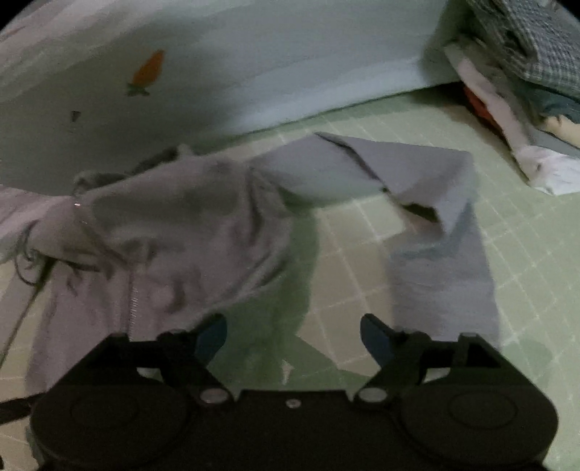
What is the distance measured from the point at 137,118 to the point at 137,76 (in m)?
0.062

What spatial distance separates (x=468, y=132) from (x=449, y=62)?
0.479 feet

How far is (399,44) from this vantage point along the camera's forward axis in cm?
28.5

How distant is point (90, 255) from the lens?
0.216 m

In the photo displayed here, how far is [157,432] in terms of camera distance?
0.039m

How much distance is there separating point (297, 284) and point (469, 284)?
0.478 ft

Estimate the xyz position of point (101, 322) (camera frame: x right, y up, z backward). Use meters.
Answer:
(-0.178, -0.065, -0.191)

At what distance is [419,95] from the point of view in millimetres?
398

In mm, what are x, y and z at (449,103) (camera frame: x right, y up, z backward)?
(278, 269, -379)

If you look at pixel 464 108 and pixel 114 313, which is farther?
pixel 464 108

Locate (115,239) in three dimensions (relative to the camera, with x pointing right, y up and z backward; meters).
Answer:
(-0.159, 0.010, -0.197)

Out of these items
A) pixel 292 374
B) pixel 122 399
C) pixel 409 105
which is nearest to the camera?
pixel 122 399

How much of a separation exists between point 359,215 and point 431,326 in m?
0.120

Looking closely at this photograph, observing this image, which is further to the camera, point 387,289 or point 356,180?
point 356,180

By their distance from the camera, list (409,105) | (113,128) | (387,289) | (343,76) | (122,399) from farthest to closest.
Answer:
(409,105)
(343,76)
(113,128)
(387,289)
(122,399)

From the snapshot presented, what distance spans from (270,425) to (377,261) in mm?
185

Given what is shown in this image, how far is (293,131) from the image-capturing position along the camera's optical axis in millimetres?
347

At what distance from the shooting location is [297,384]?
16.5 cm

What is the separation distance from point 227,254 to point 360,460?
0.193 m

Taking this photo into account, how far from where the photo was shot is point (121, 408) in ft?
0.140

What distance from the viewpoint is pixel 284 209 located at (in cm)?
23.6

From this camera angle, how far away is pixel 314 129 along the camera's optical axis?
345 millimetres

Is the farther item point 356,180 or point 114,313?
point 356,180
